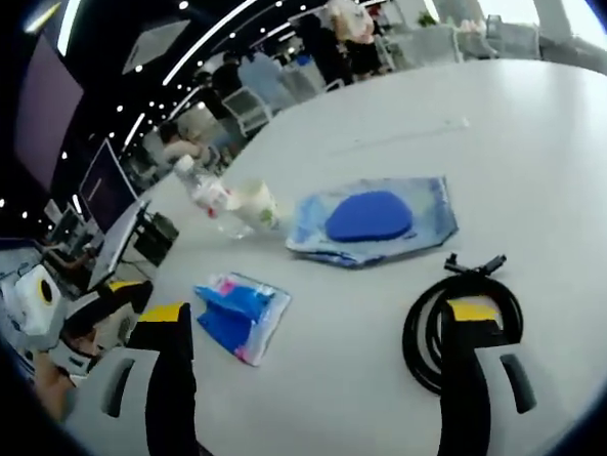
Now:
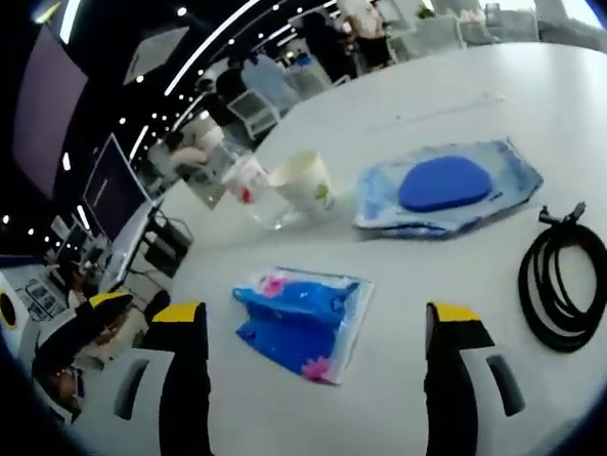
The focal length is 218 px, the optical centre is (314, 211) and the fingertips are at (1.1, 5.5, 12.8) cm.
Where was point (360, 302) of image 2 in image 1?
[275, 309]
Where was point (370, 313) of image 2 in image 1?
[285, 319]
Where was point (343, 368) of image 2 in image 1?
[260, 355]
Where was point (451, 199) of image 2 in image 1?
[369, 234]
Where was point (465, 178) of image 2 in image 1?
[387, 215]
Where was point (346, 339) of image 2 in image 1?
[263, 334]
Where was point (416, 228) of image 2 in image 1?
[331, 255]
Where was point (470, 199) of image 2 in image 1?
[386, 235]
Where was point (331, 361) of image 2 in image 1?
[247, 347]
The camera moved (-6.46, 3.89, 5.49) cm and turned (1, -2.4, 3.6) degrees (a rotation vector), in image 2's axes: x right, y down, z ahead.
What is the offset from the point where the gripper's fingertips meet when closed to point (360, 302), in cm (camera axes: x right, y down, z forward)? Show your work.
Match in image 1: (275, 309)
Lens distortion: too large to triangulate
Estimated depth ≈ 16.7 cm
Right of the camera ≈ 3.9 cm
Down from the camera ≈ 7.6 cm
Offset = (right, down, depth) - fingertips = (3.9, 7.6, 16.7) - (1.1, 5.5, 12.8) = (2.8, 2.1, 3.9) cm
Is that point where the fingertips would close? no
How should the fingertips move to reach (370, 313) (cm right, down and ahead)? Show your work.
Match in image 1: (285, 319)
Lens distortion: too large to triangulate
Estimated depth ≈ 17.0 cm
Right of the camera ≈ 4.9 cm
Down from the camera ≈ 8.9 cm
Offset = (right, down, depth) - fingertips = (4.9, 8.9, 17.0) - (1.1, 5.5, 12.8) = (3.8, 3.4, 4.2) cm
Is that point where the fingertips would close? no
